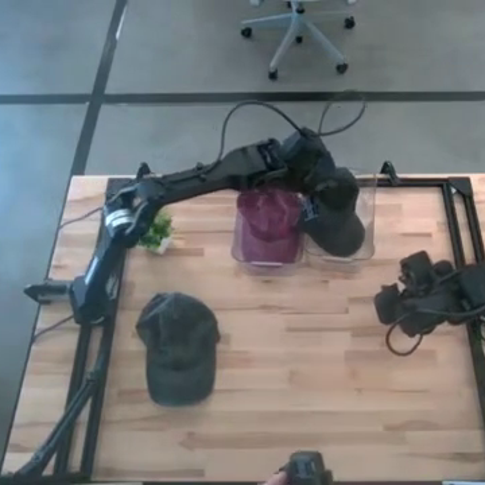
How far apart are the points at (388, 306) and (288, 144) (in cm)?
35.6
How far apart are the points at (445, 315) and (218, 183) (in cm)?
44.8
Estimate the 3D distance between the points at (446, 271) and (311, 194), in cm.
31.5
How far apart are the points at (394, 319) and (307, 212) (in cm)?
27.6
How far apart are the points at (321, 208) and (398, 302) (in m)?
0.240
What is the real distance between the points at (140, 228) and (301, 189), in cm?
32.8
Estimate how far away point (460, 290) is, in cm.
70.7
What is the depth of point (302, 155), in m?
0.777
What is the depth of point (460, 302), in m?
0.742
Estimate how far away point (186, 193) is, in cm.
73.5
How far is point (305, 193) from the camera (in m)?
0.907
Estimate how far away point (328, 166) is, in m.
0.845
